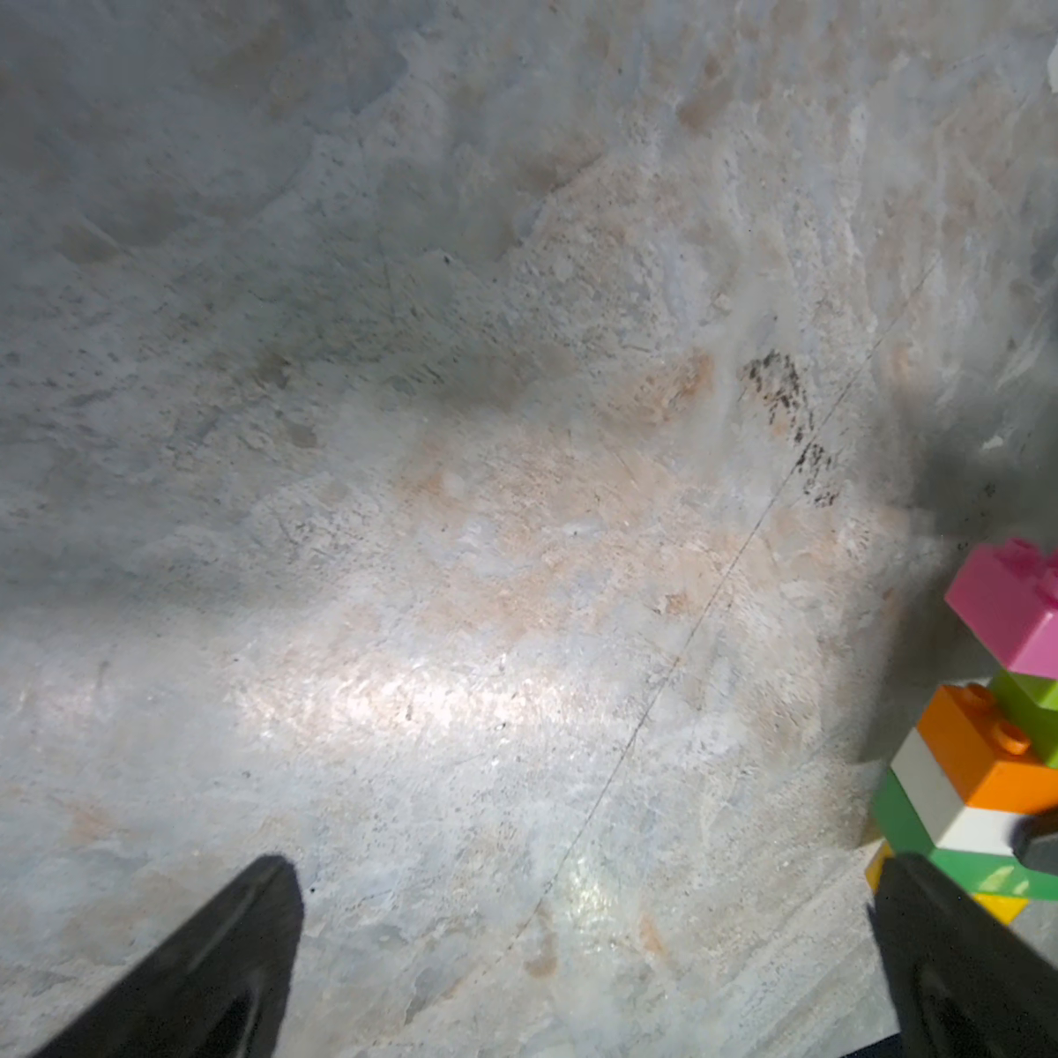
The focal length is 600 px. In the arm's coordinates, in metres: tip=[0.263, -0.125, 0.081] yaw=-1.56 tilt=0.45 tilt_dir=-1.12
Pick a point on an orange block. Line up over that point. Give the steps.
Orange block: pixel (980, 787)
Where the gripper would land: (478, 669)
Offset right in the picture ≈ 0.145 m
Offset up in the picture ≈ -0.046 m
Picture right, in the arm's axes = (cos(yaw), sin(yaw)) = (cos(-1.56), sin(-1.56)) = (0.011, -1.000)
Picture up, in the arm's axes = (-sin(yaw), cos(yaw)) = (1.000, 0.011)
Move = offset right × picture right + offset up × picture up = 0.145 × (0.011, -1.000) + (-0.046) × (1.000, 0.011) = (-0.044, -0.146) m
New position = tip + move = (0.263, -0.125) + (-0.044, -0.146) = (0.219, -0.271) m
Length of the move = √((-0.044)² + (-0.146)²) = 0.152 m
Lined up already (within 0.02 m)? 0.152 ≥ 0.02, so no
